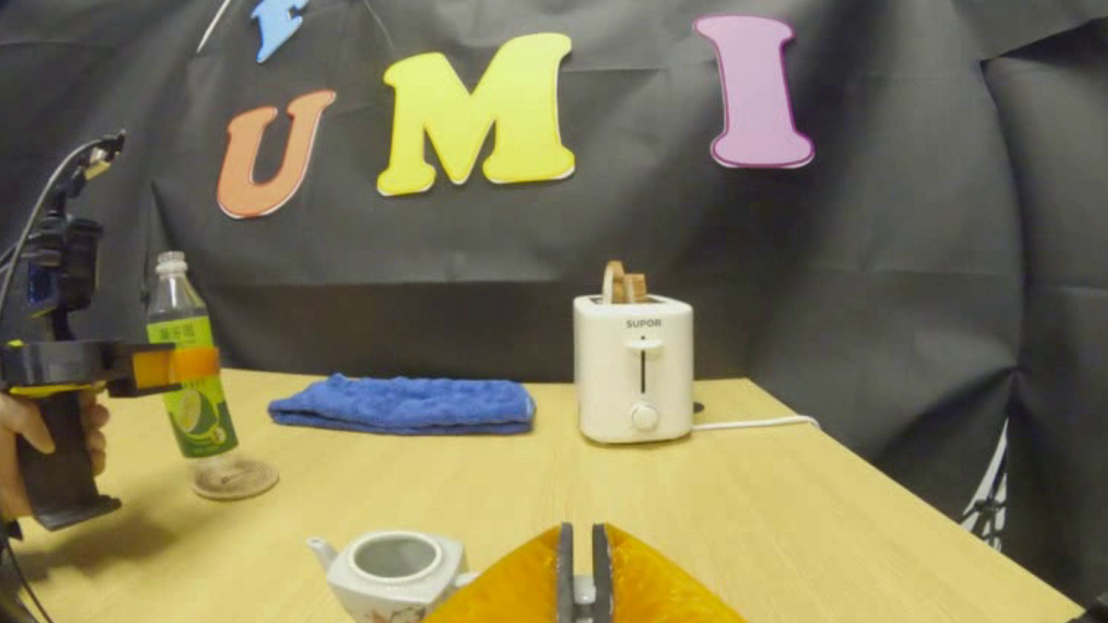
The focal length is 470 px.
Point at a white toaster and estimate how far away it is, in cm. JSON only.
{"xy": [634, 368], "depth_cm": 48.9}
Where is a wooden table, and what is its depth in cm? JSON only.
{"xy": [791, 544], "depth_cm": 27.7}
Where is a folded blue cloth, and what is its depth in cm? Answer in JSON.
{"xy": [404, 404], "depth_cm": 56.0}
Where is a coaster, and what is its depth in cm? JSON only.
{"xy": [237, 479], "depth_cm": 32.2}
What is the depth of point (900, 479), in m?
0.628
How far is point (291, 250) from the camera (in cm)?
74.6
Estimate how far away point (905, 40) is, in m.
0.537
